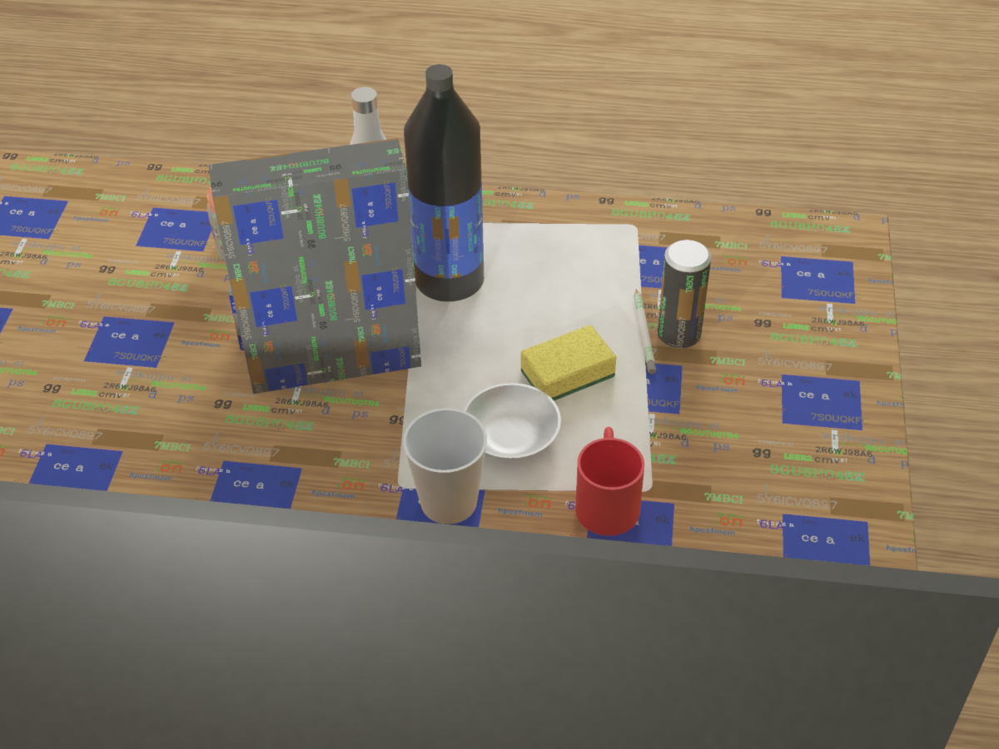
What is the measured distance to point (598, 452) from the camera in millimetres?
1523

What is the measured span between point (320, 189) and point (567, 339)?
366 mm

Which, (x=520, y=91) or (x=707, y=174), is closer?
(x=707, y=174)

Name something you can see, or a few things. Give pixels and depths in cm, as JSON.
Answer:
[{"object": "bottle", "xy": [444, 190], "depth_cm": 164.0}, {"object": "mug", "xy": [611, 471], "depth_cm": 155.0}]

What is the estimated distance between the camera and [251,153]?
9.938 feet

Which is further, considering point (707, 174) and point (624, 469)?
point (707, 174)

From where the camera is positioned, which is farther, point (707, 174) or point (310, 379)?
point (707, 174)

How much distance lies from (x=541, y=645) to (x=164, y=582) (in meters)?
0.352

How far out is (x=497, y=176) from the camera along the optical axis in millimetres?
2968

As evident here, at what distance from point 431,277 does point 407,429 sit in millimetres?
312

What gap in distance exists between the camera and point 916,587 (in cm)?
117.3

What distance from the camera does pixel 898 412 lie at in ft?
5.375

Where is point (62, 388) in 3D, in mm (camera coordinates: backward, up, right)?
(-1680, -16, -516)

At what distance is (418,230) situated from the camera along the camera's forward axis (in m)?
1.703

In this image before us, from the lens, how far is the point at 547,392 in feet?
5.374

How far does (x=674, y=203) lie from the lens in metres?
1.893

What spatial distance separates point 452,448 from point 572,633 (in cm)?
32.1

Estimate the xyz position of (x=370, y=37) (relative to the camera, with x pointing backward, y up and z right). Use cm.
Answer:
(-331.7, 78.5, -30.0)
